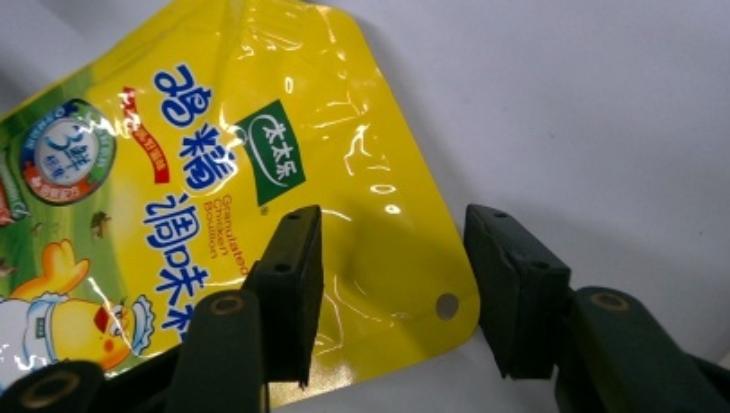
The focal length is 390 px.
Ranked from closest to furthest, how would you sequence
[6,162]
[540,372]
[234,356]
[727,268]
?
[234,356] → [540,372] → [727,268] → [6,162]

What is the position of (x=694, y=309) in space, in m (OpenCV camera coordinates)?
(0.086, 0.027, 0.102)

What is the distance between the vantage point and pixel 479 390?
4.57 inches

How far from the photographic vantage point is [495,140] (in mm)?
120

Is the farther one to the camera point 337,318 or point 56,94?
point 56,94

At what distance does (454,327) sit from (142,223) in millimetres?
114

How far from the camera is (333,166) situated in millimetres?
122

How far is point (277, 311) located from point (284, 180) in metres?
0.065

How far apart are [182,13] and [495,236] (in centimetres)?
13.8

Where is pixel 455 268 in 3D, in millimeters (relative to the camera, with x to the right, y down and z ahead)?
(23, 16, 100)

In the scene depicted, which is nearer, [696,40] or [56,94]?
[696,40]

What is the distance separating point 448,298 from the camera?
0.102 meters

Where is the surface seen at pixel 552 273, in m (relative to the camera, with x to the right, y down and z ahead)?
(0.032, 0.012, 0.068)

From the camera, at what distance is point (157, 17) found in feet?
0.484

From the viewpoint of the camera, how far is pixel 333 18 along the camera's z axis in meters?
0.126

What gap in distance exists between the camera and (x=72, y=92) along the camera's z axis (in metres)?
0.153

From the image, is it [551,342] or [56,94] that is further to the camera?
[56,94]

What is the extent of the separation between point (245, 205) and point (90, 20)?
12.6 centimetres

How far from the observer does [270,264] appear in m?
0.073

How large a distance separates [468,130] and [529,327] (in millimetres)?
69

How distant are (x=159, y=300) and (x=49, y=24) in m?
0.151

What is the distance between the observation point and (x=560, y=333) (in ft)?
0.228

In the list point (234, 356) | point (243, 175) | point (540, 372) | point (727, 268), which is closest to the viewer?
point (234, 356)
